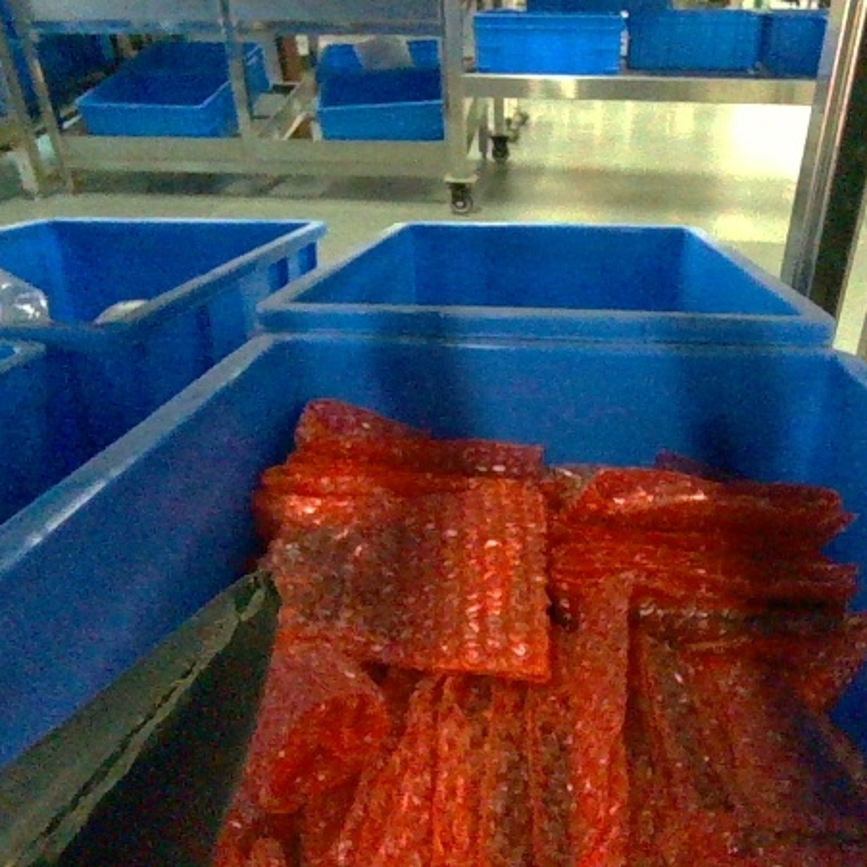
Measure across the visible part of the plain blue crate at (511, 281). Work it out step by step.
Physical span ~ 35.7 cm
Endpoints: (305, 277), (785, 287)
Span in the image = sqrt((785 - 305)**2 + (287 - 277)**2) = 480 px
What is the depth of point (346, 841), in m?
0.230
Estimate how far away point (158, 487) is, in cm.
31.4
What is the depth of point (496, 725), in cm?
28.5
